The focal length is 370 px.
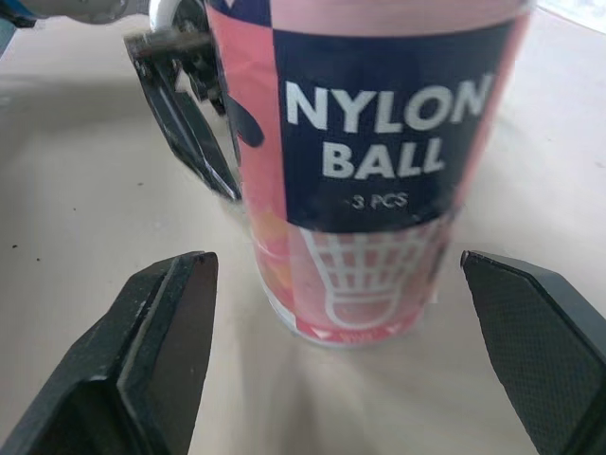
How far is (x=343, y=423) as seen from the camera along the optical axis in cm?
9.9

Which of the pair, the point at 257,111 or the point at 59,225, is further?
the point at 59,225

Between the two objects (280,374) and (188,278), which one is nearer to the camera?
(188,278)

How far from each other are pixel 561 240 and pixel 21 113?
298 mm

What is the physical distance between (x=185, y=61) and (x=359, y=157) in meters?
0.146

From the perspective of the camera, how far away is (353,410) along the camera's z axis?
101 mm

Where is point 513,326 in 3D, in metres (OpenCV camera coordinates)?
(0.044, 0.021, 0.077)

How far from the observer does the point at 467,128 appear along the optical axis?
2.73 inches

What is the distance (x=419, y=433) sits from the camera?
9.6cm

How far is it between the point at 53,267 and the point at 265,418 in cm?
10.1

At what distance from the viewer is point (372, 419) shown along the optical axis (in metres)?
0.100

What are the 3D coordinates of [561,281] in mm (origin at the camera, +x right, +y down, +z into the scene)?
(52, 11, 73)

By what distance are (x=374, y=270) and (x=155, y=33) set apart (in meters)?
0.159

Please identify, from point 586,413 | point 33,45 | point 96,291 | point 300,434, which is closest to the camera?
point 586,413

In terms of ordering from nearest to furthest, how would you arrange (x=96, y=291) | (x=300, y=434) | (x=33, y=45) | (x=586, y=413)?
(x=586, y=413), (x=300, y=434), (x=96, y=291), (x=33, y=45)

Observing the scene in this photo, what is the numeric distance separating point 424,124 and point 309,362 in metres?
0.078

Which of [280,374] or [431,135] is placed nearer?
[431,135]

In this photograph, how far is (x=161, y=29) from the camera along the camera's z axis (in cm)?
17.5

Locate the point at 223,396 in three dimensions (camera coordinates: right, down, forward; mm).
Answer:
(-23, 48, 105)

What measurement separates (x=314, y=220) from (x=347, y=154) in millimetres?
18

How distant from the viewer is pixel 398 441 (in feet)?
0.313

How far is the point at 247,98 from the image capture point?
6.9 centimetres

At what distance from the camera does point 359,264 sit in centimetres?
8.9
